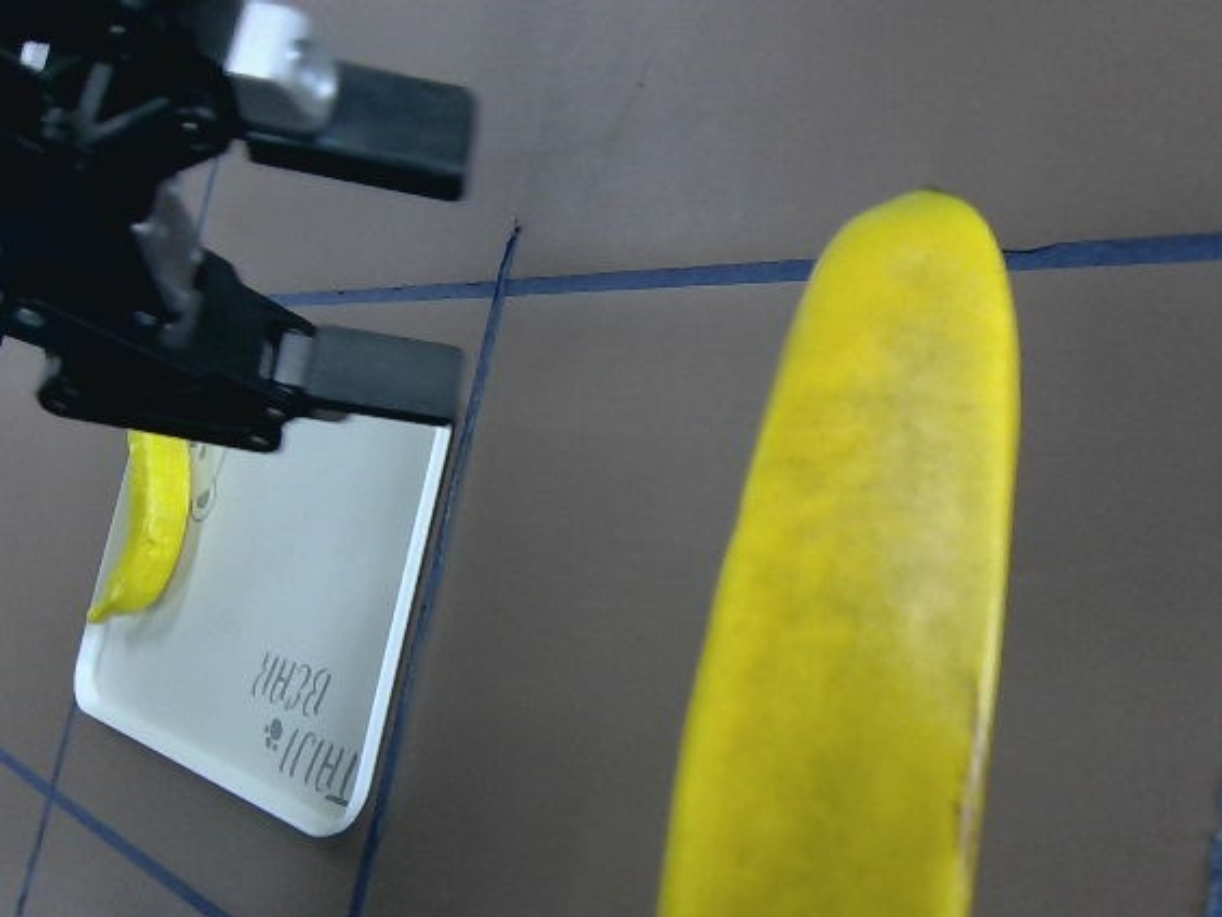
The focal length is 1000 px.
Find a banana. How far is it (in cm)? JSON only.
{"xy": [814, 898], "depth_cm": 10.3}
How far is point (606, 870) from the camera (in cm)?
44.5
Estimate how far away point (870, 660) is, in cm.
10.8
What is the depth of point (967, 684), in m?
0.108
